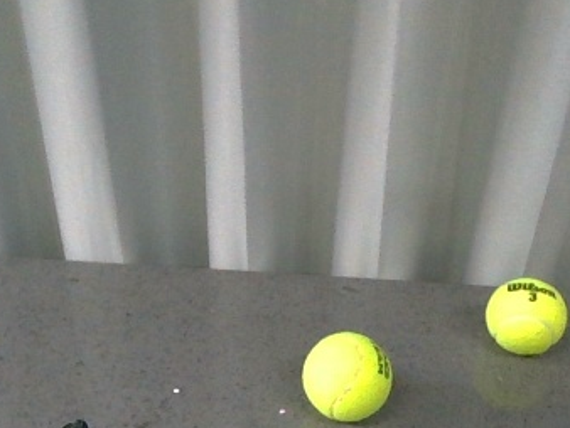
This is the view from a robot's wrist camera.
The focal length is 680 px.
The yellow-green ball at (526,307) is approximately 7 centimeters in width.
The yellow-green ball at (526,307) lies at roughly 57 centimeters from the camera.
